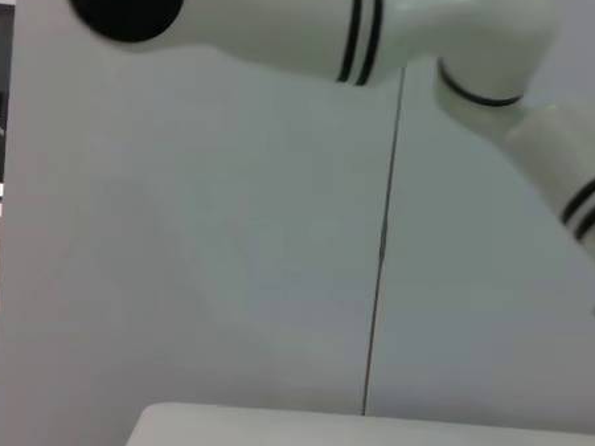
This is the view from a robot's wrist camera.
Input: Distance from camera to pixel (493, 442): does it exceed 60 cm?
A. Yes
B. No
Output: A. Yes
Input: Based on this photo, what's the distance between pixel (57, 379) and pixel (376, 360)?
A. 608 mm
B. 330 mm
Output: B. 330 mm
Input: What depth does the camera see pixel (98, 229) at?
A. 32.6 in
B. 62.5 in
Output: A. 32.6 in
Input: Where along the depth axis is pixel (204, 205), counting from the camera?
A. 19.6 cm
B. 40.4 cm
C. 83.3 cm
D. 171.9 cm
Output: C. 83.3 cm
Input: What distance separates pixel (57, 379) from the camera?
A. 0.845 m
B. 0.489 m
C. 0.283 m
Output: A. 0.845 m
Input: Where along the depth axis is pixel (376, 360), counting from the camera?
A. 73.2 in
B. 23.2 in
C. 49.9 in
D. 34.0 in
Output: D. 34.0 in
